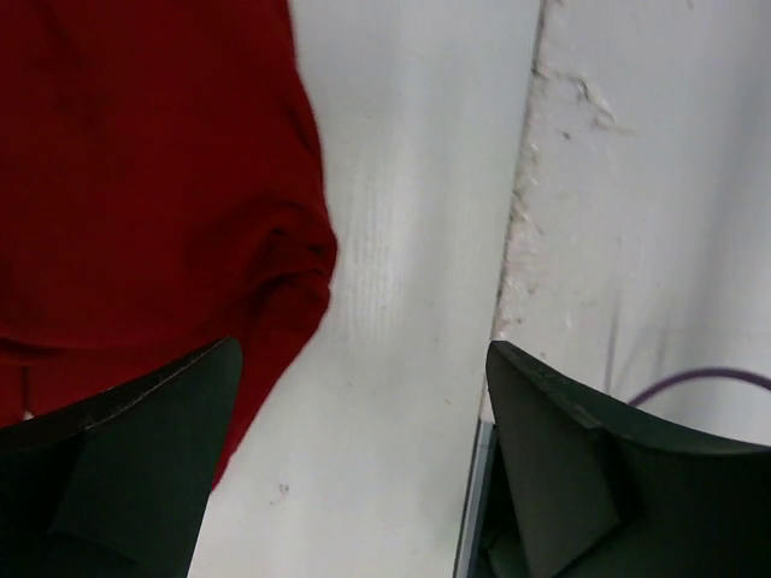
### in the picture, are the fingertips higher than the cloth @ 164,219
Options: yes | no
no

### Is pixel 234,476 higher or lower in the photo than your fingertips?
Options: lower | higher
lower

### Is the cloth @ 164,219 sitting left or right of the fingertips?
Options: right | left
left

